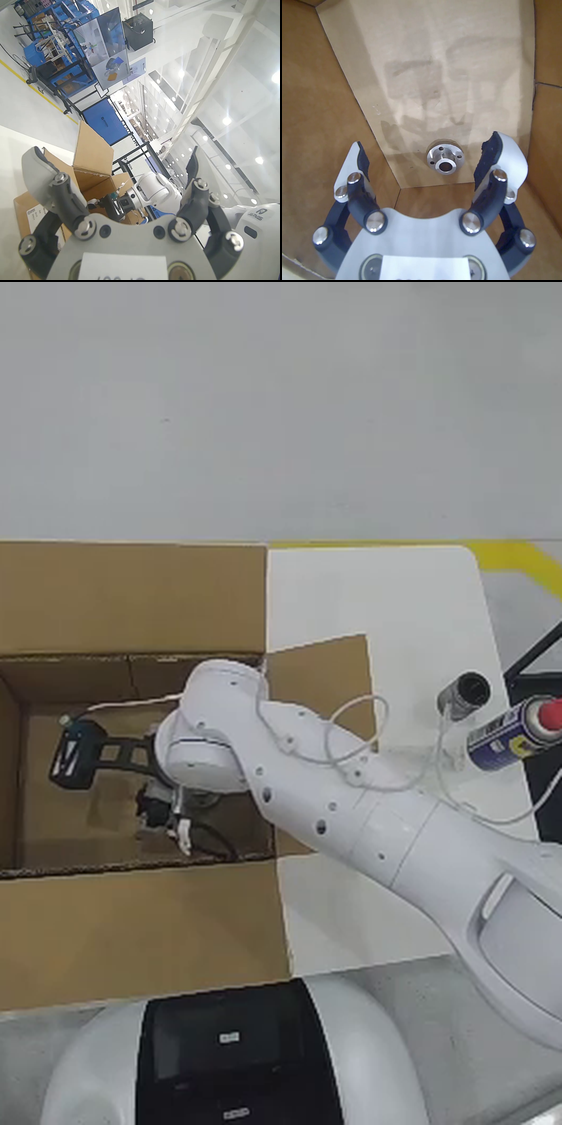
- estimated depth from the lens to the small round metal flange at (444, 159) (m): 0.17
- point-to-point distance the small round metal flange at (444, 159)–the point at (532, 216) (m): 0.13
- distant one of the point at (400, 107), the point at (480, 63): point at (400, 107)
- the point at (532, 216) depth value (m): 0.15
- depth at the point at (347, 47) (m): 0.14
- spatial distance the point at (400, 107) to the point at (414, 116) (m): 0.02
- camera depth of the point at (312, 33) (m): 0.12
